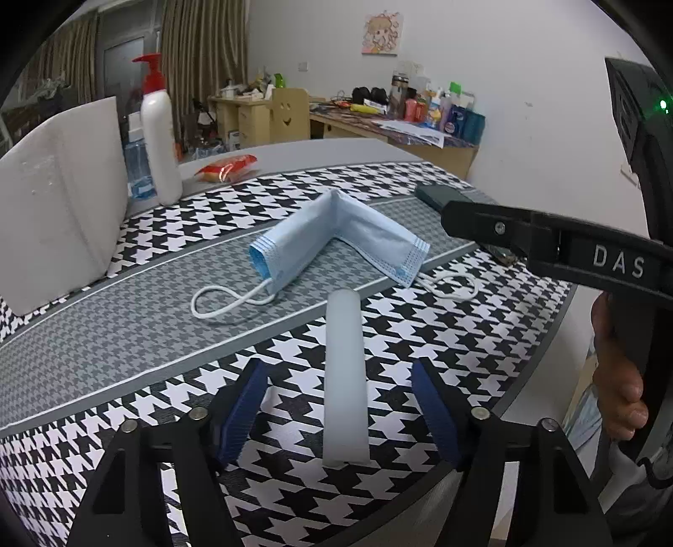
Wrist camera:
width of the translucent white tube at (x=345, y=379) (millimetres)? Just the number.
23
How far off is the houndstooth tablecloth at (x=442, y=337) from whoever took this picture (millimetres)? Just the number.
168
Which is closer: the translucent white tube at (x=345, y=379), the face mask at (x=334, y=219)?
translucent white tube
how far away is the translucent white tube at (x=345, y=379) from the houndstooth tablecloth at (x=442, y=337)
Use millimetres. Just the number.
79
